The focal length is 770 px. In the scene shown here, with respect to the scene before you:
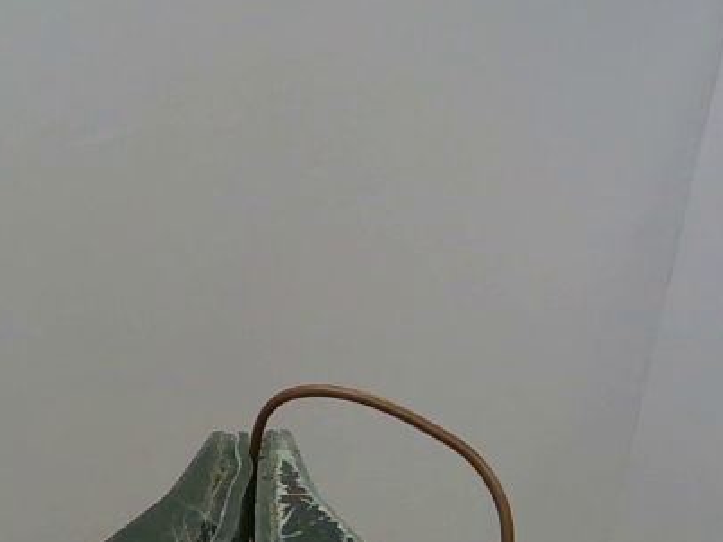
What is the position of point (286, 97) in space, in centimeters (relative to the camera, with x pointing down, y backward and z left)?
(-13.7, -62.1, 6.2)

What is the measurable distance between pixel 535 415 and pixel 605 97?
33.2 centimetres

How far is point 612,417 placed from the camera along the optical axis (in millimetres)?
900

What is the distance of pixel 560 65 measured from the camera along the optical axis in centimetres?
74.5

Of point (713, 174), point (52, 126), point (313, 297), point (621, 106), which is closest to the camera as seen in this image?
point (52, 126)

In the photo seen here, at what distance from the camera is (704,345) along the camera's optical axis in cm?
85.4

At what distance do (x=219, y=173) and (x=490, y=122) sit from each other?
0.26m

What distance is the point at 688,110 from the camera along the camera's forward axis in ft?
2.75

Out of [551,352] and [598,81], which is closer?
[598,81]

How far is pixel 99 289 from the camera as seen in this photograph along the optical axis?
0.57 m

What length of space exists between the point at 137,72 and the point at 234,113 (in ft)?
0.26

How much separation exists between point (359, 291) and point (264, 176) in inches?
5.40

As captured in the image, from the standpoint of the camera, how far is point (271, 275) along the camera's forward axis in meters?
0.64

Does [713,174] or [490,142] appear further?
[713,174]

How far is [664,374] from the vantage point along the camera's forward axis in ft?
2.95

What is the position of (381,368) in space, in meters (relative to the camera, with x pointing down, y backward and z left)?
(0.092, -0.722, -0.017)

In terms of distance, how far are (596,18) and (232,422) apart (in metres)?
0.50

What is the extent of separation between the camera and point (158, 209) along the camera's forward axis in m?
0.58

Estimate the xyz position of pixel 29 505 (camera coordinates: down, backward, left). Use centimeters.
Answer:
(18.6, -58.3, 26.5)

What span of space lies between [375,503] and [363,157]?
1.126 feet

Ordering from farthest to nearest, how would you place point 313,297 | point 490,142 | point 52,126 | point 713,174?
1. point 713,174
2. point 490,142
3. point 313,297
4. point 52,126

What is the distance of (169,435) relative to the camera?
0.63 m

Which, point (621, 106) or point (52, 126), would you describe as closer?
point (52, 126)
